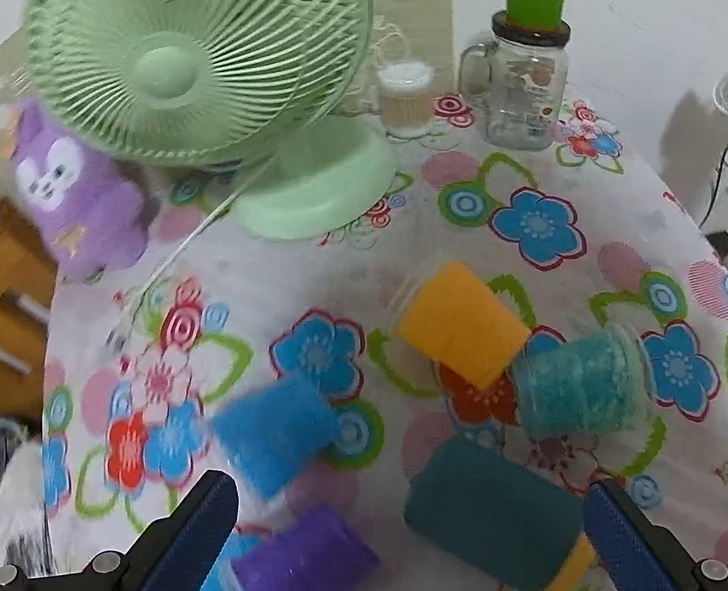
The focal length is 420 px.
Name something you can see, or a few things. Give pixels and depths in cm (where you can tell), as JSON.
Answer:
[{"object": "clear teal cup", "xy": [583, 384]}, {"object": "green desk fan", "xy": [199, 39], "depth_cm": 17.0}, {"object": "purple plush", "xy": [77, 187], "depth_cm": 33.3}, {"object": "cotton swab jar", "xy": [403, 99], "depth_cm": 39.4}, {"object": "purple cup", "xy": [307, 568], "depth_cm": 18.8}, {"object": "orange cup", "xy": [461, 323], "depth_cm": 25.7}]

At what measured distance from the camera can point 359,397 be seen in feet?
0.967

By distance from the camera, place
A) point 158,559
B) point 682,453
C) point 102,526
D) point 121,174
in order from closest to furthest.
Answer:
point 158,559
point 682,453
point 102,526
point 121,174

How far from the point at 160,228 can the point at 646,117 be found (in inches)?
30.25

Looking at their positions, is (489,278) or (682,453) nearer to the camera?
(682,453)

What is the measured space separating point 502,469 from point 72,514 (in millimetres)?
378

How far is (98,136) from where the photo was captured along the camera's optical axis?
9.12 inches

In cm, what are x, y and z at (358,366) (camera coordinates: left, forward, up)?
(0.4, 30.7, -5.3)

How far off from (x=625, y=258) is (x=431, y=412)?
0.730ft

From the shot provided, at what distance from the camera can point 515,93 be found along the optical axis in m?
0.344

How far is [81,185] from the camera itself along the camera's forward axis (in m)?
0.335

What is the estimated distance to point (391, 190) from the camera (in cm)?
39.6

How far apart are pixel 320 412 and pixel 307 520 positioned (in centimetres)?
6.7

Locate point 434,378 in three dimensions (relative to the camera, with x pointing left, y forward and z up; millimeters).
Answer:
(-51, 293, -60)

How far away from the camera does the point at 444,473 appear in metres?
0.211

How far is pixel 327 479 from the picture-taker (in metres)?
0.269

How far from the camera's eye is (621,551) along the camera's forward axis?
0.072 meters

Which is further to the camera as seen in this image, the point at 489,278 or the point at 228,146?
the point at 489,278
